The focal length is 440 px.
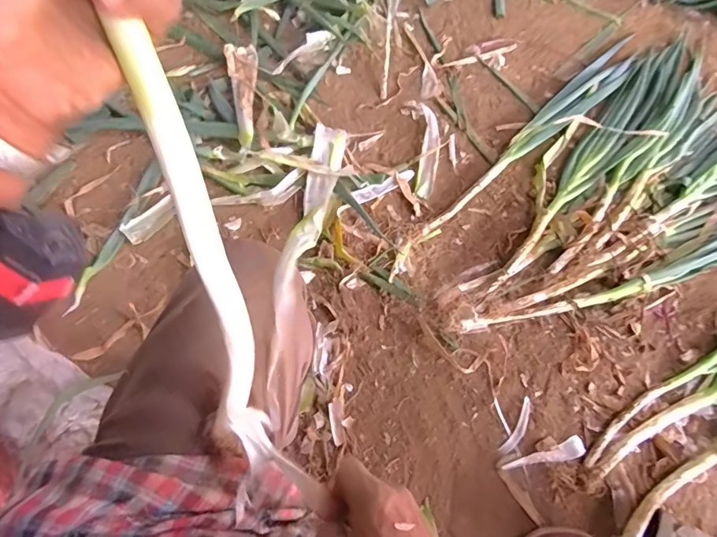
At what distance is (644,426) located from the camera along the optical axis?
0.77m

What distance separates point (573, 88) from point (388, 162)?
51.0 cm

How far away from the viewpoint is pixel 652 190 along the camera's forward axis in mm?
957

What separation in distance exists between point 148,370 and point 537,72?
45.24 inches

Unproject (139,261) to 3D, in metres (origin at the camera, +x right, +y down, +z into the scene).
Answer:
(-0.407, -0.012, 0.827)

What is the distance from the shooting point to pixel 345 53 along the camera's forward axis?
3.519ft

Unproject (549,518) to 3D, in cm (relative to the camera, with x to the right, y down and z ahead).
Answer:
(31.0, 40.6, 72.2)

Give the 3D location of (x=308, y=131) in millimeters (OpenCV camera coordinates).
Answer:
(-110, -301, 974)

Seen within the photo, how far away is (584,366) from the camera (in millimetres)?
811

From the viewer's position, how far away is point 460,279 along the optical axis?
0.86 metres

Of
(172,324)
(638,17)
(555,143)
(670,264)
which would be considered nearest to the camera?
(172,324)

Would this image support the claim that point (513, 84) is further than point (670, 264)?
Yes

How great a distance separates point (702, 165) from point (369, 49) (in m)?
0.81

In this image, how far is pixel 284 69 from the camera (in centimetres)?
102.0

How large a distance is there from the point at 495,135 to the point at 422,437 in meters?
0.69

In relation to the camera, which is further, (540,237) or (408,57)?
(408,57)

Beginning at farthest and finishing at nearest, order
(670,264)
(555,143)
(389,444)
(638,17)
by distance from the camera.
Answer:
(638,17) → (555,143) → (670,264) → (389,444)

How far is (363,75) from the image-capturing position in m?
1.07

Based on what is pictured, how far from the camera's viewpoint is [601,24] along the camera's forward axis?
48.13 inches

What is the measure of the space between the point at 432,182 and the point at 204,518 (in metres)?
0.78

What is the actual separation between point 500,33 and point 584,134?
37.1 cm

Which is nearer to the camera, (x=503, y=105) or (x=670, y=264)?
(x=670, y=264)

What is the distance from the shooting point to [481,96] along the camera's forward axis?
1.08 metres
